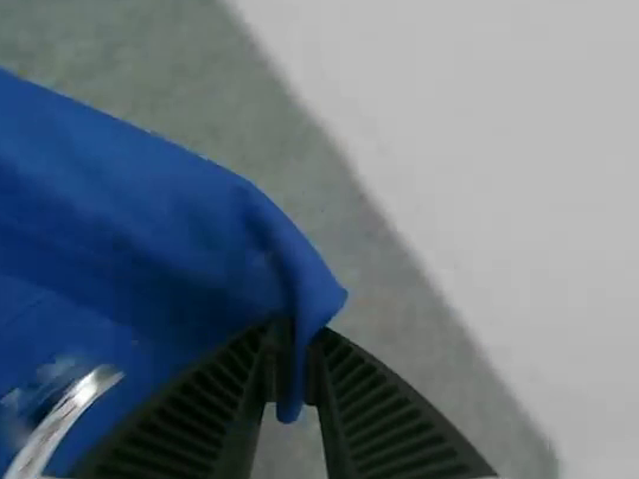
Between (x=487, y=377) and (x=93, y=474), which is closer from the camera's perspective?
(x=93, y=474)

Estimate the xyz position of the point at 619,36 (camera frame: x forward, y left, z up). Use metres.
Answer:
(0.261, -0.149, 0.101)

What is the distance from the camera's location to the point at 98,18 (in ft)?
0.858

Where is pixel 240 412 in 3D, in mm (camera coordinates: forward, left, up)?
(97, 14, -31)

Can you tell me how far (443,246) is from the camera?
40.6 centimetres

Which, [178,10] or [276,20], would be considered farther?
[276,20]

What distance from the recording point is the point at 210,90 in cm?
30.4

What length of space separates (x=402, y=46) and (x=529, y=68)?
0.073 meters

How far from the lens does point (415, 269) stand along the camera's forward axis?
1.384ft

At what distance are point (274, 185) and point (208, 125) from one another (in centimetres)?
5.4

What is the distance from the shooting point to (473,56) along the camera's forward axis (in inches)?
11.84

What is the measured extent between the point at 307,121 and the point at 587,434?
0.379 m

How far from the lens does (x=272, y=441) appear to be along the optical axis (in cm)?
29.1

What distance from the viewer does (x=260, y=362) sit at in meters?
0.115

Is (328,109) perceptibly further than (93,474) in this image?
Yes

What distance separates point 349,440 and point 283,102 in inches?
11.34

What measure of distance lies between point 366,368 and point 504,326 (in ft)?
1.187

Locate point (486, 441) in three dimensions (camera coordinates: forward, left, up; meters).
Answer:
(0.452, -0.141, -0.171)

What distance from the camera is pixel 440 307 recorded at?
0.437 meters

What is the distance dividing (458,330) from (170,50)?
0.311 meters

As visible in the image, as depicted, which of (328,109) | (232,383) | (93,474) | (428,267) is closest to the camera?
(93,474)

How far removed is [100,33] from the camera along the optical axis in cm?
26.0

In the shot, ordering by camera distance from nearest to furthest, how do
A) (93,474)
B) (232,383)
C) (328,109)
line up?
(93,474), (232,383), (328,109)
